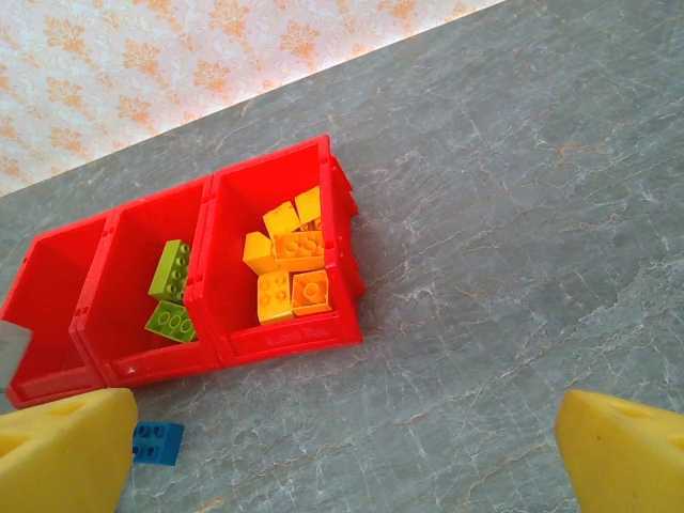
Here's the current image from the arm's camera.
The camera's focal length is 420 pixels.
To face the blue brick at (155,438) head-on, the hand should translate 15.9 cm to the left and 21.7 cm down.
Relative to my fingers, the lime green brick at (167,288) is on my left.
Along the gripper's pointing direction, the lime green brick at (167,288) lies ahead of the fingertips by 28.1 cm.
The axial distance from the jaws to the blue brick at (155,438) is 17.3 cm.
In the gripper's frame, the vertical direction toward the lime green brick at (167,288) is down.
